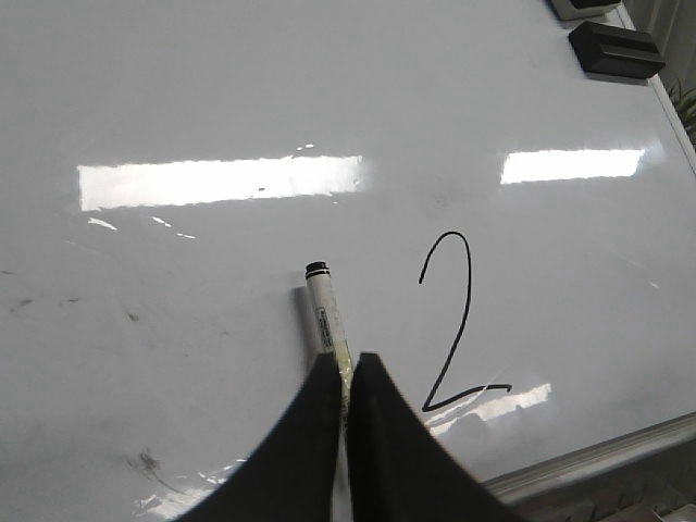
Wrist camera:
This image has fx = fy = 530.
(1) the depth at the point at (113,32) (centimetres)? Use a full sentence.
Solution: The z-distance from the camera to the point at (113,32) is 35.8 centimeters.
(2) How far is the point at (122,22) located from the point at (661,394) (centimetres)? Use a full sentence.
Solution: Measured in 3D, the distance from the point at (122,22) to the point at (661,394) is 50.6 centimeters.
(3) So how far away from us is the point at (617,353) in this picture (centimetres)? Use a full sentence.
Solution: In this image, the depth of the point at (617,353) is roughly 45.1 centimeters.
(4) Who is nearer to the camera, the point at (122,22) or the point at (429,442)? Use a full sentence.
Solution: Between the point at (122,22) and the point at (429,442), the one more in the foreground is the point at (429,442).
(5) Determine whether the point at (98,29) is located at a distance greater than 24 centimeters from the camera. Return a boolean.
Solution: true
(6) Depth estimate for the point at (661,394), please. (in centimetres) Use a full sentence.
Solution: The z-distance from the camera to the point at (661,394) is 45.5 centimeters.
(7) Find the depth of the point at (401,126). (in centimetres) Use a full sentence.
Solution: The point at (401,126) lies at roughly 44.3 centimeters from the camera.
